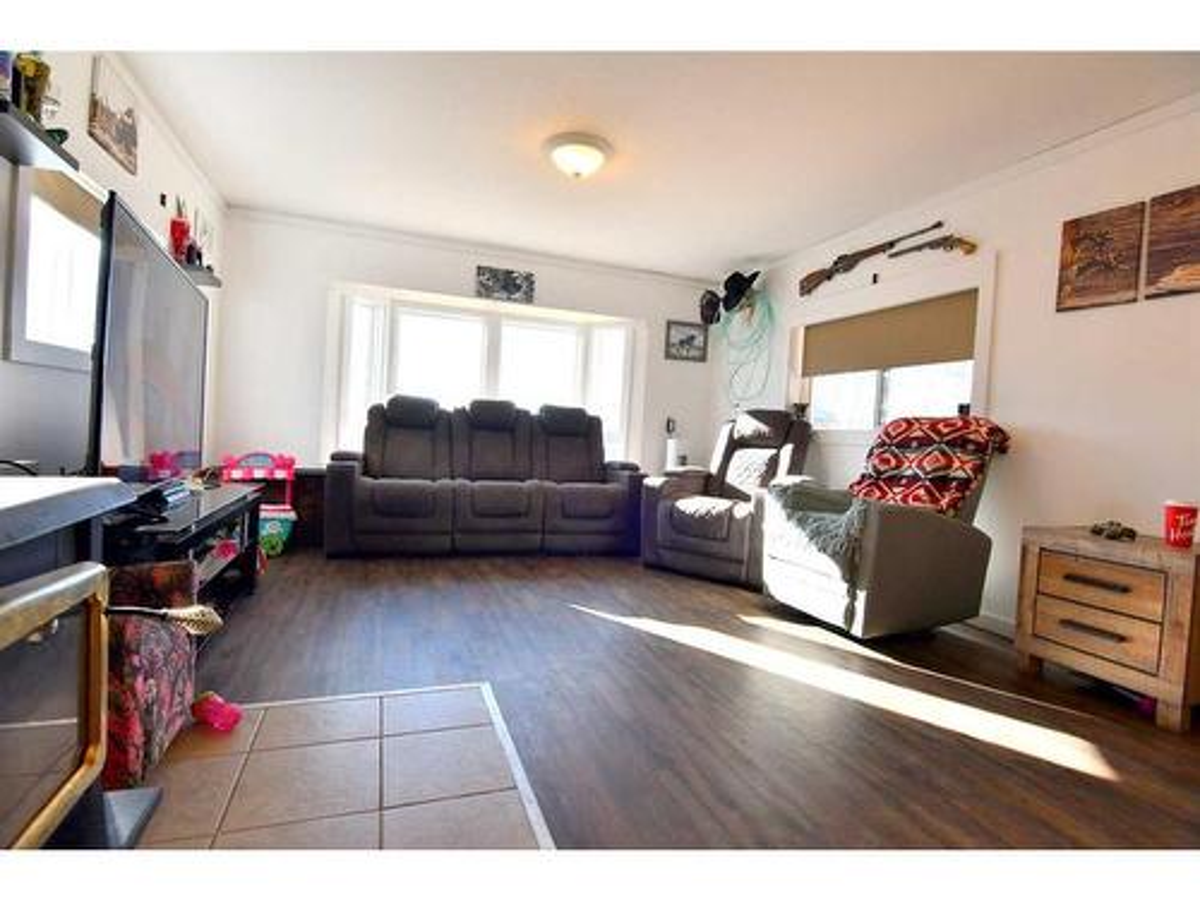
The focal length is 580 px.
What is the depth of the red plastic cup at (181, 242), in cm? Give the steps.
Edge pixels: (180, 216), (180, 263)
Actual size ≈ 22.0 cm
Size in the image = 263 - 216 = 47 px
Distance from the camera = focal length * actual size / size in the image = 580 * 22.0 / 47 = 271.5 cm
